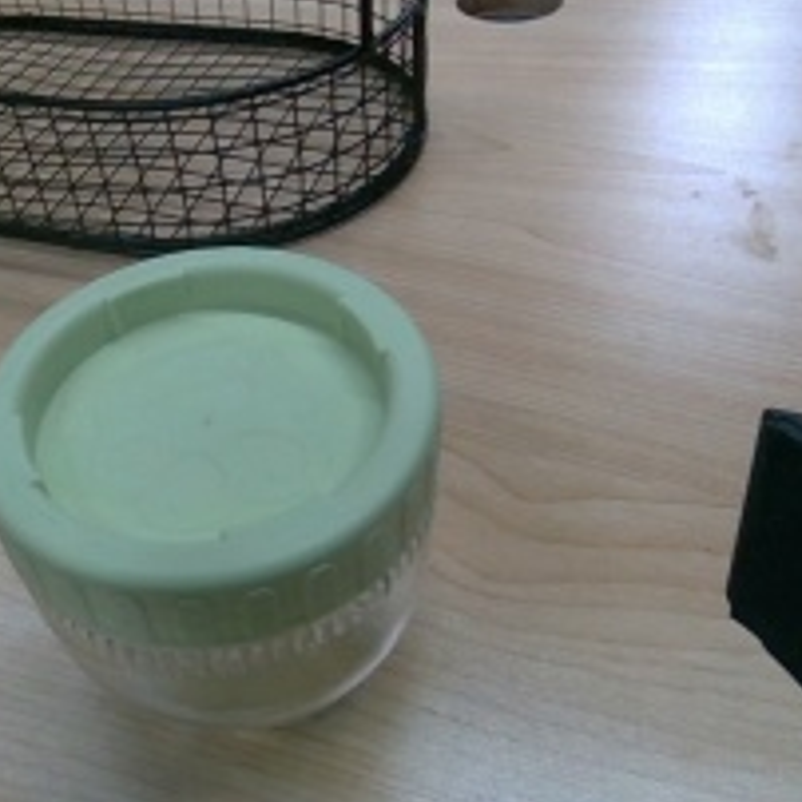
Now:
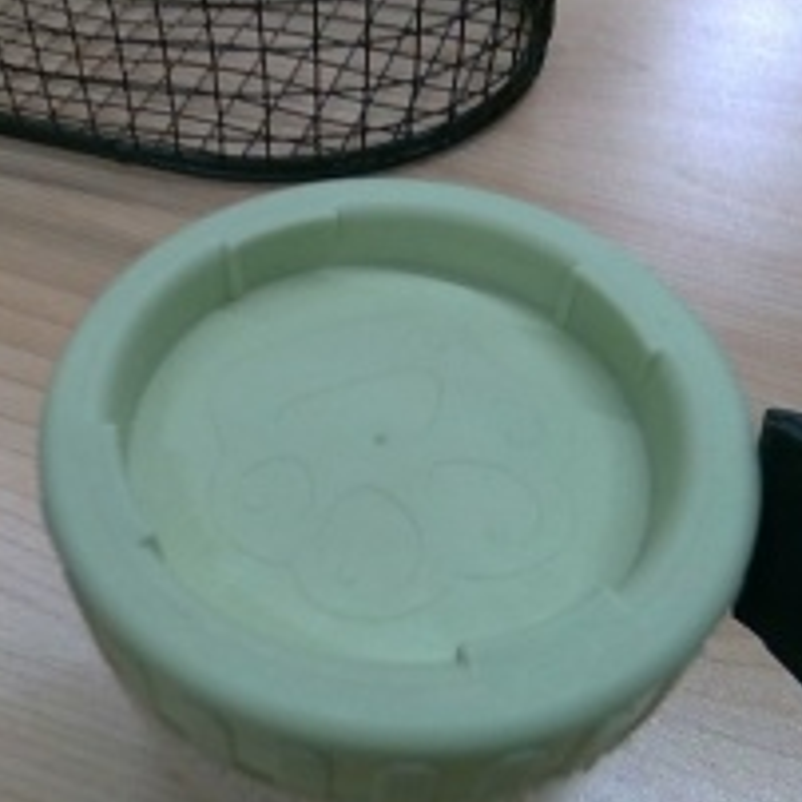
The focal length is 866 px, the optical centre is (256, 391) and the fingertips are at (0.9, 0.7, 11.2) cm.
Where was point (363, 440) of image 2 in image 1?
[196, 423]
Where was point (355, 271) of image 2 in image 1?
[204, 313]
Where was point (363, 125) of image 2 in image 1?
[267, 207]
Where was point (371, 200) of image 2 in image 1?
[209, 262]
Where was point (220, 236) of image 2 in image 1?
[101, 294]
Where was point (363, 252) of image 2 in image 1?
[208, 299]
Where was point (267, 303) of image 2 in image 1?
[141, 338]
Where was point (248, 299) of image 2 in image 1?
[127, 336]
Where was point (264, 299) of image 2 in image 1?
[139, 336]
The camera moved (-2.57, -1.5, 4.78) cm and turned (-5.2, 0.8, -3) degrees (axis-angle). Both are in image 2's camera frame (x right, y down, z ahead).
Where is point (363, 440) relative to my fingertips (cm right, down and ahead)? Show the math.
Same point in image 1: (196, 423)
Lens distortion: small
Without the rotation = (196, 423) rotated by (5.2, -0.8, 3) degrees = (184, 341)
Disparity in x = 184 - 363 = -179 px
Pixels from centre = 184 - 256 = -72 px
Depth = (focal length * move right - pixels from centre * move ahead) / disparity = (866 * (-2.57) - (-72) * 4.78) / (-179) = (-2225.62 - (-344.16)) / (-179) = -1881.46 / (-179) = 10.5 cm
Right of the camera = (x - centre x) * depth / focal length = (363 - 256) * 10.5 / 866 = 1.3 cm
Down from the camera = (y - centre y) * depth / focal length = (440 - 391) * 10.5 / 866 = 0.6 cm
From the fingertips = (right, down, depth) - fingertips = (1.3, 0.6, 10.5) - (0.9, 0.7, 11.2) = (0.4, -0.1, -0.7) cm
Between the fingers? yes
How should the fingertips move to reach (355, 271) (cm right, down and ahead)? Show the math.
Same point in image 1: (204, 313)
Lens distortion: small
Without the rotation = (204, 313) rotated by (5.2, -0.8, 3) degrees = (197, 230)
Disparity in x = 197 - 355 = -158 px
Pixels from centre = 197 - 256 = -59 px
Depth = (focal length * move right - pixels from centre * move ahead) / disparity = (866 * (-2.57) - (-59) * 4.78) / (-158) = (-2225.62 - (-282.02)) / (-158) = -1943.6 / (-158) = 12.3 cm
Right of the camera = (x - centre x) * depth / focal length = (355 - 256) * 12.3 / 866 = 1.4 cm
Down from the camera = (y - centre y) * depth / focal length = (271 - 391) * 12.3 / 866 = -1.7 cm
From the fingertips = (right, down, depth) - fingertips = (1.4, -1.7, 12.3) - (0.9, 0.7, 11.2) = (0.5, -2.4, 1.1) cm
Between the fingers? no
